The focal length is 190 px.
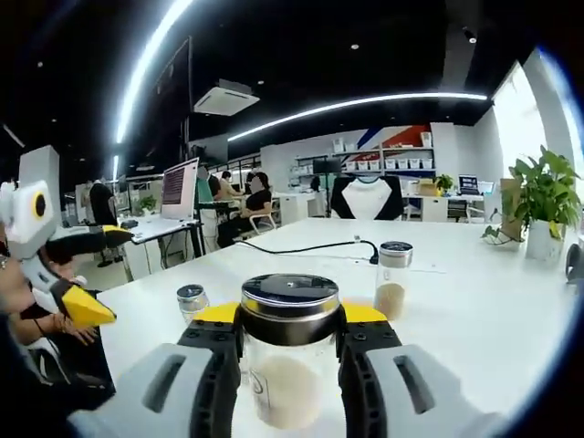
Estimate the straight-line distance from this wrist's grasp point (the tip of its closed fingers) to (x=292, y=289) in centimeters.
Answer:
3.6

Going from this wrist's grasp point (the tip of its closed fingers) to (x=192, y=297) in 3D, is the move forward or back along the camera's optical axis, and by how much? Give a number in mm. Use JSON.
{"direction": "forward", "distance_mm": 91}

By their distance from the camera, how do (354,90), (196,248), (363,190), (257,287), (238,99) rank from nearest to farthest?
(257,287), (196,248), (363,190), (238,99), (354,90)

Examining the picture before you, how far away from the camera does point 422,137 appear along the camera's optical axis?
3.589m

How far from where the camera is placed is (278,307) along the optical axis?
8.1cm

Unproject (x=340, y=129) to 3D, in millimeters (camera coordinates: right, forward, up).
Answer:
(1509, 5064, 2616)

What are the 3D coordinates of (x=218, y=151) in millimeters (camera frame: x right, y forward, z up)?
(-741, 1839, 708)

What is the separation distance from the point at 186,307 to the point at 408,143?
17.466 feet

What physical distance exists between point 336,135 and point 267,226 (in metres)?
4.150

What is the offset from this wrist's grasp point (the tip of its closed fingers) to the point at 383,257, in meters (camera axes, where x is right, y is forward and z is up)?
(0.127, 0.126, -0.002)

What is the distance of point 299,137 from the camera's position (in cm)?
558.8

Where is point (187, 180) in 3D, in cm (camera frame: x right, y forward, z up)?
(-40.3, 67.7, 15.2)

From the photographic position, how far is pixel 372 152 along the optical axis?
4.560 metres

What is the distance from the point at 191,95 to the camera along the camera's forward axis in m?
0.459

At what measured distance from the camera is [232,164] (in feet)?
19.205

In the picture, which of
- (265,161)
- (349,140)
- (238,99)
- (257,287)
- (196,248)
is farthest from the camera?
(265,161)

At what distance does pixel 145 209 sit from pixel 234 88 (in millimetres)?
2386

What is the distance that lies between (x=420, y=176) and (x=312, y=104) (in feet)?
9.972

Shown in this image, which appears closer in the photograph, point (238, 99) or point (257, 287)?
point (257, 287)

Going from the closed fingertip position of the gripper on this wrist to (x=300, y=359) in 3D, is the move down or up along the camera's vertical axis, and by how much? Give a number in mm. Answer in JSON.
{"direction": "down", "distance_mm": 19}

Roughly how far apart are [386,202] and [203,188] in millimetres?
1647

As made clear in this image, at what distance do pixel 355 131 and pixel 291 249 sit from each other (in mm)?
5291

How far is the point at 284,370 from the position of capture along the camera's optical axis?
81 millimetres

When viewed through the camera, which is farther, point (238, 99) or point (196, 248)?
point (238, 99)

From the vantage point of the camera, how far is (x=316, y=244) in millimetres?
695

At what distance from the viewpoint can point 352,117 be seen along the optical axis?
14.950ft

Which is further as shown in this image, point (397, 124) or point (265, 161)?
point (265, 161)
